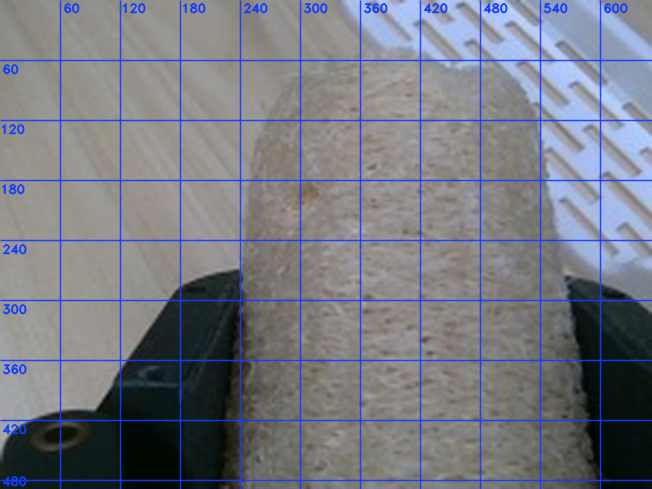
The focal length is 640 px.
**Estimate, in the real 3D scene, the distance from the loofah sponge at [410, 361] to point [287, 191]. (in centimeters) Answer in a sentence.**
It comes to 3.1 centimetres.

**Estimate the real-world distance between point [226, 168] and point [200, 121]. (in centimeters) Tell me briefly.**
approx 1.9 centimetres

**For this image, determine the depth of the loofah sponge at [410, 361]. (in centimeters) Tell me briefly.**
Maybe 7.3 centimetres.

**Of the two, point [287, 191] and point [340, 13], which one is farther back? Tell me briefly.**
point [340, 13]

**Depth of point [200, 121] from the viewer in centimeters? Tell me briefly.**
Roughly 19.4 centimetres.

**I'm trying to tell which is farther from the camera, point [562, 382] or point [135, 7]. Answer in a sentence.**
Point [135, 7] sits farther back.

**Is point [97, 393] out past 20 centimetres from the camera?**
no

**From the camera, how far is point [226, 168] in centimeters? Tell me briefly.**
18.6 centimetres from the camera.

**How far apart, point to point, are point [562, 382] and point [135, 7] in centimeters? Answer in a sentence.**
I'd say 19.3 centimetres.

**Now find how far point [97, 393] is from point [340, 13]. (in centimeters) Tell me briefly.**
About 14.7 centimetres apart.

